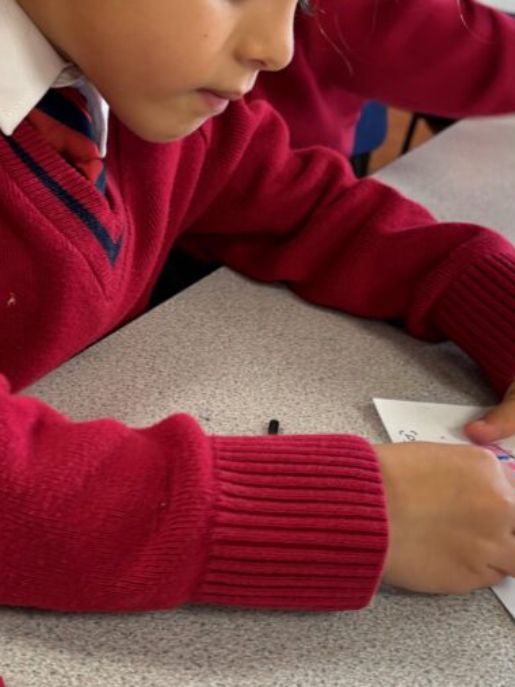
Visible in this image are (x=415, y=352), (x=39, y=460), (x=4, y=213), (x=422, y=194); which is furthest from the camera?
(x=422, y=194)

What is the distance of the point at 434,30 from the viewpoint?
3.36ft

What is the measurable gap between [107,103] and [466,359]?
0.99ft

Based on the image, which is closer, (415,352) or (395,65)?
(415,352)

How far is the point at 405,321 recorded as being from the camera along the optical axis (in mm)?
772

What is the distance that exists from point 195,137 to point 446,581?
40cm

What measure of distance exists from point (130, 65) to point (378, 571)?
295 mm

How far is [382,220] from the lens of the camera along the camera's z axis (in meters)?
0.82

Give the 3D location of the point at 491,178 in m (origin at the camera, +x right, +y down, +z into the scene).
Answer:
(0.24, -0.17, 1.11)

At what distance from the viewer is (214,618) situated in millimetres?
485

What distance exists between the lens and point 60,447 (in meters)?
0.49

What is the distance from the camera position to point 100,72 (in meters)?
0.60

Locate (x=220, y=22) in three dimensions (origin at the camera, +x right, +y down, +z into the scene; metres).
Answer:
(-0.02, -0.17, 0.55)

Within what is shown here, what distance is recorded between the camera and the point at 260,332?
2.41 ft

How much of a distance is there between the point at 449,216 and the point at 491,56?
0.55ft

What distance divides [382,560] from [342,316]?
31cm

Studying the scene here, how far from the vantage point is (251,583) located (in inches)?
18.8

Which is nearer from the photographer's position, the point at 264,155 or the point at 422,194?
the point at 264,155

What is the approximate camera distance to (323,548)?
49cm

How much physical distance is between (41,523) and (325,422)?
227mm

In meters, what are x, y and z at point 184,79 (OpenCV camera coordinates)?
(-0.04, -0.14, 0.58)

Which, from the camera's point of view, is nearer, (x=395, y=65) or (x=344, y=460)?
(x=344, y=460)

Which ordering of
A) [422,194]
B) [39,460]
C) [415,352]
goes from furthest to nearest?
[422,194] > [415,352] > [39,460]
